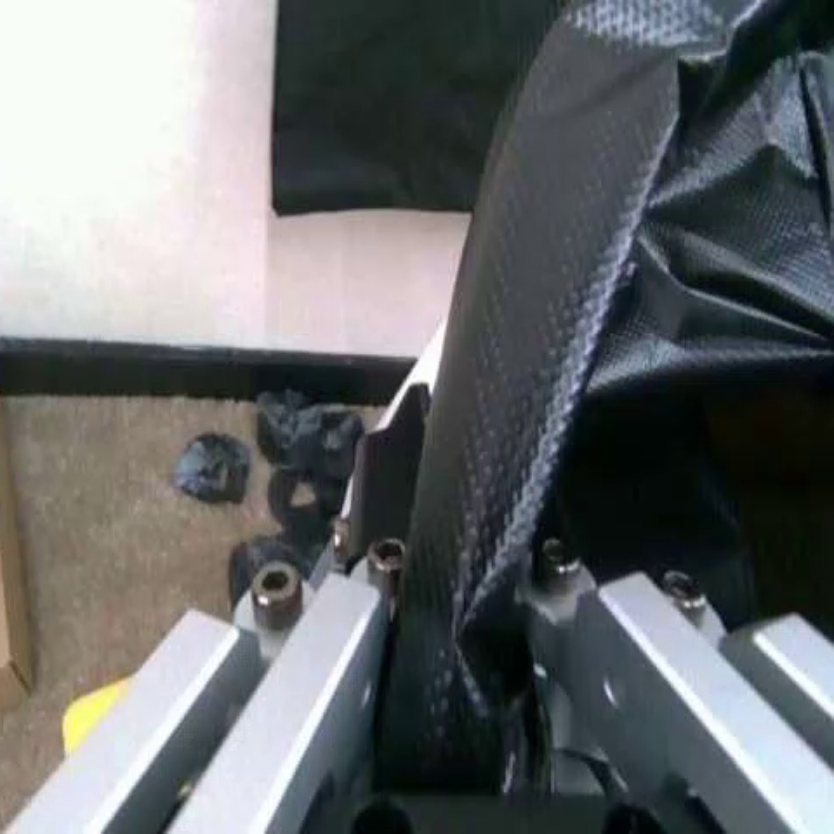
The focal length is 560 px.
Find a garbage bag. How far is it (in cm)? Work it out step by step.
Position in the image: (212, 468)
Edges: (177, 461), (247, 474)
Apparent span = sqrt((247 - 177)**2 + (474 - 461)**2) = 71 px
Real span ~ 6.2 cm
Depth = focal length * real span / apparent span = 560 * 6.2 / 71 = 48.9 cm
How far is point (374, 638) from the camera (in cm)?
8.6
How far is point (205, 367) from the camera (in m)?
0.503
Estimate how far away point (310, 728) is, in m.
0.065
